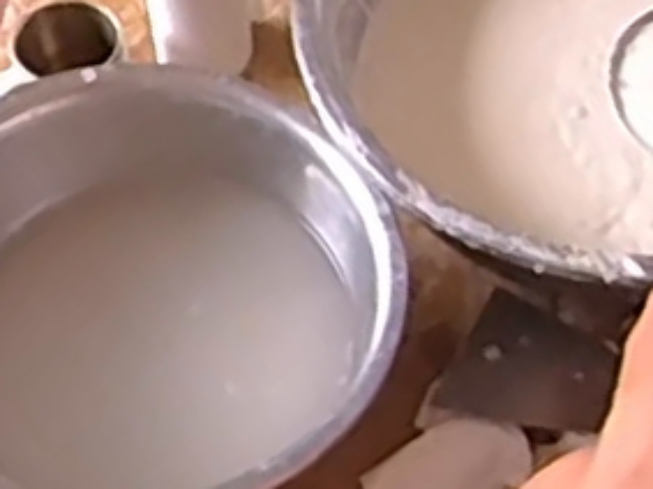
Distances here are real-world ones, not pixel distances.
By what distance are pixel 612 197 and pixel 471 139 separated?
0.09 metres

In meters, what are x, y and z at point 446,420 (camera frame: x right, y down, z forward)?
(0.062, 0.091, 0.696)

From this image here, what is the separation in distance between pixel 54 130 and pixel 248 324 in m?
0.14

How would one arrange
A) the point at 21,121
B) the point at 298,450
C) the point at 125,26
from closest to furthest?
the point at 298,450 → the point at 21,121 → the point at 125,26

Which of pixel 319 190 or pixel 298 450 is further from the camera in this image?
pixel 319 190

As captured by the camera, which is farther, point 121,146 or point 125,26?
point 125,26

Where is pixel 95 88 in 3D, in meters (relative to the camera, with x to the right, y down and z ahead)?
(-0.119, -0.080, 0.702)

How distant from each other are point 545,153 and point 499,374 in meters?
0.14

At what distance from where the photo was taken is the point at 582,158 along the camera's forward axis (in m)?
0.77

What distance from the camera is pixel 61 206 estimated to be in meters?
0.72

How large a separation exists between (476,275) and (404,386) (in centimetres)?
8.3

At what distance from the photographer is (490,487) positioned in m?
0.68

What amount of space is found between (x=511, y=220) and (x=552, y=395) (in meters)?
0.10

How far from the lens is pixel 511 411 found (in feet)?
2.33

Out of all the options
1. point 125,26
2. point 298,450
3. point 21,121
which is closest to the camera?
point 298,450

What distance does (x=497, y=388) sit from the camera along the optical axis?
713 millimetres

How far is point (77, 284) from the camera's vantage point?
71.9 centimetres

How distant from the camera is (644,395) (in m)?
0.42

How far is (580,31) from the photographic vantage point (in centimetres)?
81.9

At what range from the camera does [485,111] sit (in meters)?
0.79

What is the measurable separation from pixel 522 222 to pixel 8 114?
28.2cm

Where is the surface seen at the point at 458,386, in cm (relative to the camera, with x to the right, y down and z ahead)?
(6.9, 7.4, 70.8)

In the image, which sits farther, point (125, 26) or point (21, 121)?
point (125, 26)
